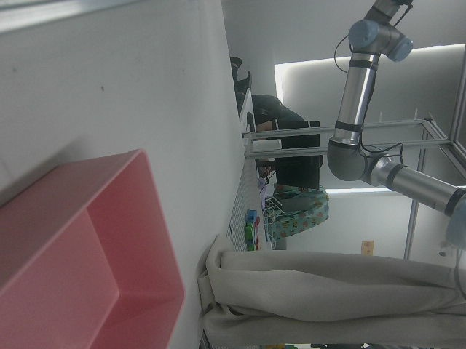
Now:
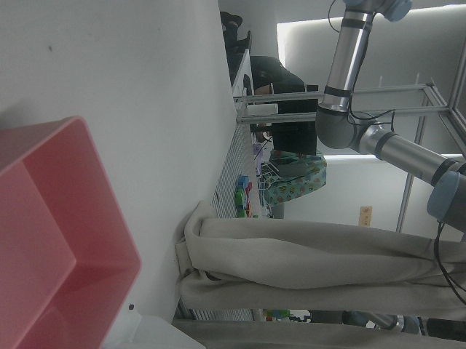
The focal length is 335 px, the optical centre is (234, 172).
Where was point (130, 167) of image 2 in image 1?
[162, 200]
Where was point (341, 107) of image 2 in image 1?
[352, 140]
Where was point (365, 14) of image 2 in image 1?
[372, 55]
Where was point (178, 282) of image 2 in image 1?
[201, 317]
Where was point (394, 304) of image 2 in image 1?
[420, 334]
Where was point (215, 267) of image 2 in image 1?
[238, 300]
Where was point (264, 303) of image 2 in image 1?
[289, 337]
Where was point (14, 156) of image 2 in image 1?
[96, 186]
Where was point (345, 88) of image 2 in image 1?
[355, 123]
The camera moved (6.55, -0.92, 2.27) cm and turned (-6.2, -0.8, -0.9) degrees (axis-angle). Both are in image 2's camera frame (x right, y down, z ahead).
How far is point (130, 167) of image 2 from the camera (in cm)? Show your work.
Match in image 1: (162, 200)
Lens distortion: small
With the camera's turn undone = (162, 200) rotated by (6.2, 0.8, 0.9) degrees = (167, 163)
Shift in x = 167 - 130 = 37 px
Pixels from centre = 167 - 234 = -67 px
Depth = (focal length · move right - pixels from centre · move ahead) / shift = (335 · 6.55 - (-67) · 2.27) / 37 = (2194.25 - (-152.09)) / 37 = 2346.34 / 37 = 63.4 cm
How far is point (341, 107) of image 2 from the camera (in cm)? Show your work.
Match in image 1: (352, 140)
Lens distortion: small
With the camera's turn undone = (352, 140) rotated by (6.2, 0.8, 0.9) degrees = (360, 105)
Shift in x = 360 - 341 = 19 px
Pixels from centre = 360 - 234 = 126 px
Depth = (focal length · move right - pixels from centre · move ahead) / shift = (335 · 6.55 - 126 · 2.27) / 19 = (2194.25 - 286.02) / 19 = 1908.23 / 19 = 100.4 cm
